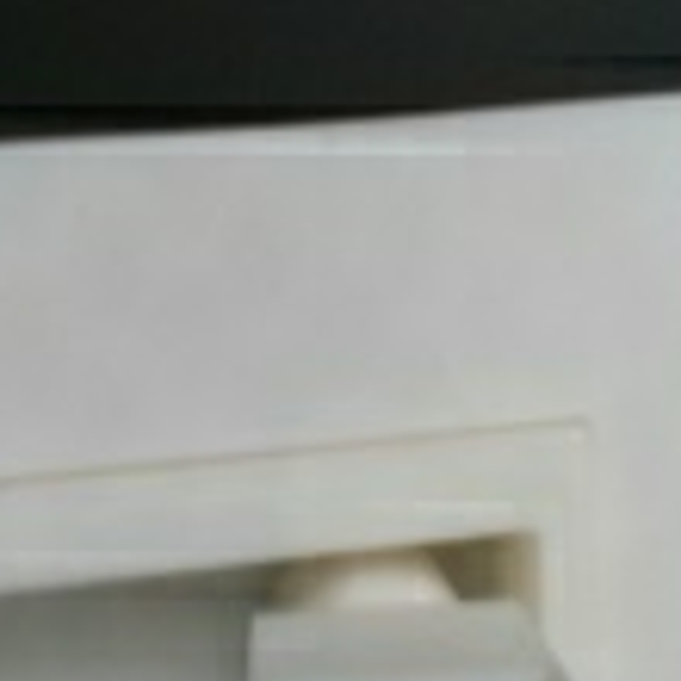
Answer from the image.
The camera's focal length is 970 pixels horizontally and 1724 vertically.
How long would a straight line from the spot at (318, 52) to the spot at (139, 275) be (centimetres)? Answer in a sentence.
That's roughly 3.9 cm.
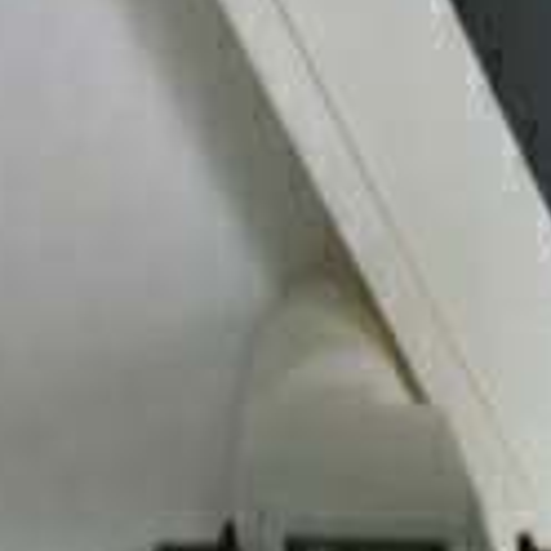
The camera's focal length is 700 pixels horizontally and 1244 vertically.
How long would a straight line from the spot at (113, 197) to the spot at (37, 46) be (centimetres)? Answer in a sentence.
That's roughly 2.0 cm.
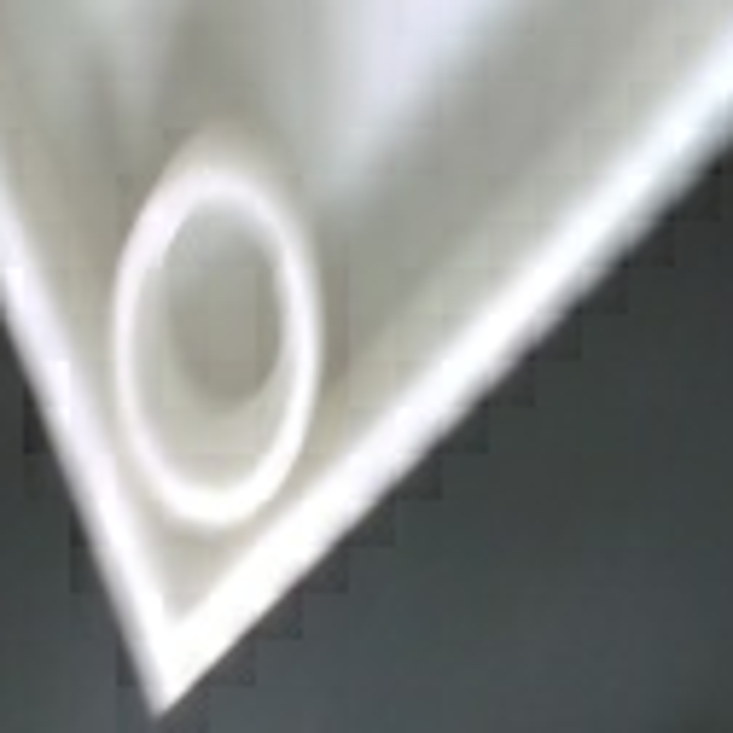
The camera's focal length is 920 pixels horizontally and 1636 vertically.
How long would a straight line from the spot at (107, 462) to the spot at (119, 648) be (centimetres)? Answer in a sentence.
That's roughly 4.4 cm.
